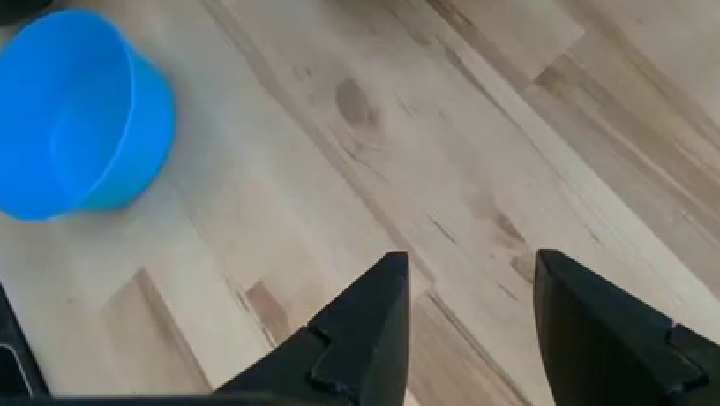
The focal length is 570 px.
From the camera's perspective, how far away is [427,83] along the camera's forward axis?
29.4cm

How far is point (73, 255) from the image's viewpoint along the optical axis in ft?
1.246

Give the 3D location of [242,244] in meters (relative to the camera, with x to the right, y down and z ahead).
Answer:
(-0.064, 0.023, 0.328)

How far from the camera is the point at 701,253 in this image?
0.753 ft

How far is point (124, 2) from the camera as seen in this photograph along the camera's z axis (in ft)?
1.295

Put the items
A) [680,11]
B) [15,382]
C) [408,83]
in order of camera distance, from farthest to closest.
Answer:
[15,382] → [408,83] → [680,11]

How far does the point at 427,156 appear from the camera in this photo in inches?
11.36

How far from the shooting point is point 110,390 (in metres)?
0.352

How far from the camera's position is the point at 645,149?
0.804ft

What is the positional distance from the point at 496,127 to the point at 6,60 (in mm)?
295

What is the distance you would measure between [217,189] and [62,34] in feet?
0.442

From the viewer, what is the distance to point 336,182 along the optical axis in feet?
1.013

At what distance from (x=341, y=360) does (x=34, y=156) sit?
37.6 cm

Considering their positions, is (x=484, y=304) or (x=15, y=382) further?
(x=15, y=382)

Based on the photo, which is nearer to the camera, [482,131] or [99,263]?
[482,131]

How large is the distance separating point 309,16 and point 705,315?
0.254m

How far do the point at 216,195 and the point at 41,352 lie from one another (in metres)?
0.153

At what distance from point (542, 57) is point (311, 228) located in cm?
14.8

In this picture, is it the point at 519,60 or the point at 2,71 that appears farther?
the point at 2,71

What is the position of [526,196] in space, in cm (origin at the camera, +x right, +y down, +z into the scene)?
(7.9, -0.3, 26.5)

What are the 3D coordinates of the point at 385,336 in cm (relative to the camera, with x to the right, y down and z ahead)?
(0.4, 1.7, 7.4)

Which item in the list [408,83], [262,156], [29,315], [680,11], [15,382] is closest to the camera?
[680,11]

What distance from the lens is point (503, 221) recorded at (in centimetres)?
26.8
